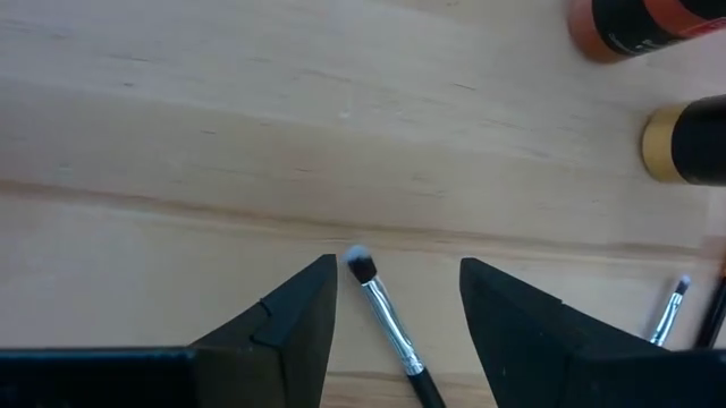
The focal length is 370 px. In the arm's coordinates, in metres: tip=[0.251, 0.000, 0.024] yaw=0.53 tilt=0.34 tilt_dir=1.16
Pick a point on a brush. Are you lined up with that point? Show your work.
Brush: pixel (383, 317)
Going straight down, the gripper lands at: (377, 251)
Error right in the image: about 0.001 m
Error up in the image: about -0.024 m
Image right, in the arm's axes = (cos(yaw), sin(yaw)) = (cos(0.53), sin(0.53)) = (0.863, 0.506)
Image up, in the arm's axes = (-sin(yaw), cos(yaw)) = (-0.506, 0.863)
Move = error right * image right + error up * image up = 0.001 * (0.863, 0.506) + (-0.024) * (-0.506, 0.863) = (0.013, -0.020) m
Target = tip + move = (0.251, 0.000) + (0.013, -0.020) = (0.264, -0.020) m
Distance to move = sqrt(0.013^2 + (-0.020)^2) = 0.024 m
Lined up (within 0.02 m)? 0.024 >= 0.02, so no
